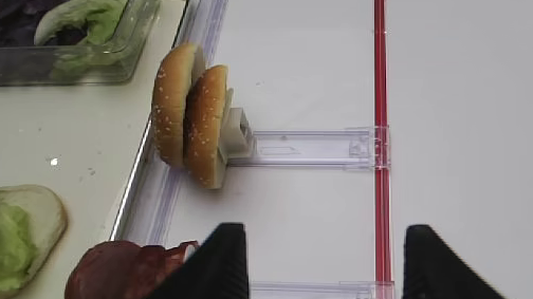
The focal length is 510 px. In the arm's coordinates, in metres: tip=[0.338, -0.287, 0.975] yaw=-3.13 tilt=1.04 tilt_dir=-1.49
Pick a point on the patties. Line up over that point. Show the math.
Patties: at (116, 280)
Where the gripper would land: below the image
Offset right in the image ≈ -0.137 m
Offset up in the image ≈ 0.064 m
Image right, in the arm's axes = (cos(yaw), sin(yaw)) = (cos(-3.13), sin(-3.13)) = (-1.000, -0.012)
Image up, in the arm's axes = (-sin(yaw), cos(yaw)) = (0.012, -1.000)
Move = offset right × image right + offset up × image up = -0.137 × (-1.000, -0.012) + 0.064 × (0.012, -1.000) = (0.138, -0.062) m
Goal = tip + move = (0.338, -0.287) + (0.138, -0.062) = (0.476, -0.349) m
Distance to move = √(0.138² + (-0.062)²) = 0.151 m
Lined up before moving (within 0.02 m)? 0.151 ≥ 0.02, so no
